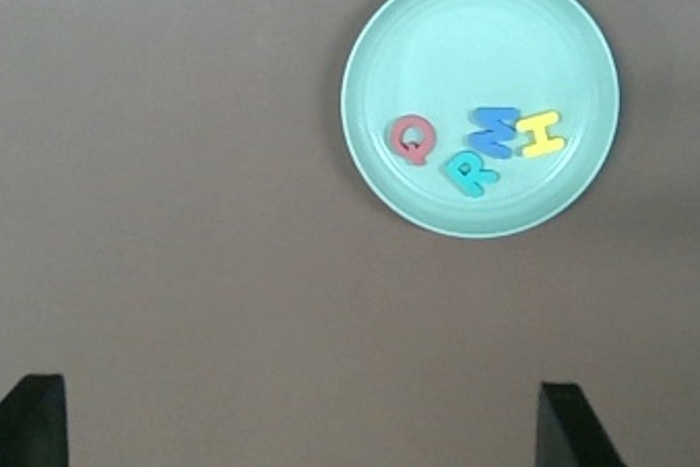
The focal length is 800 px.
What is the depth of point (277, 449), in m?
0.662
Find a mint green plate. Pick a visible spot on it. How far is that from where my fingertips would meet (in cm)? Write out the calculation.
Where the fingertips would meet: at (303, 423), depth ≈ 16.4 cm
Mint green plate: at (463, 40), depth ≈ 59.1 cm
Forward = object depth - fingertip depth = 59.1 - 16.4 = 42.7 cm
Right of the fingertips ≈ 9.1 cm
Down from the fingertips ≈ -12.1 cm
Distance = sqrt(forward^2 + right^2 + down^2) = sqrt(42.7^2 + 9.1^2 + (-12.1)^2) = 45.3 cm
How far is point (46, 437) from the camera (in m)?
0.142
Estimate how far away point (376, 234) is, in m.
0.625
